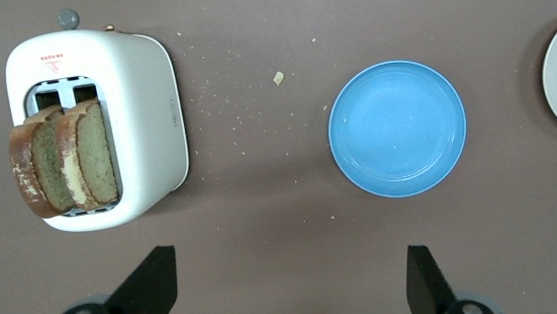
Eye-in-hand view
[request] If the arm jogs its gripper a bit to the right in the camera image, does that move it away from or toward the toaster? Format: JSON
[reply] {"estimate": "away from"}
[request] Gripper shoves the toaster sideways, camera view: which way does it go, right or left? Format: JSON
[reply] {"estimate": "left"}
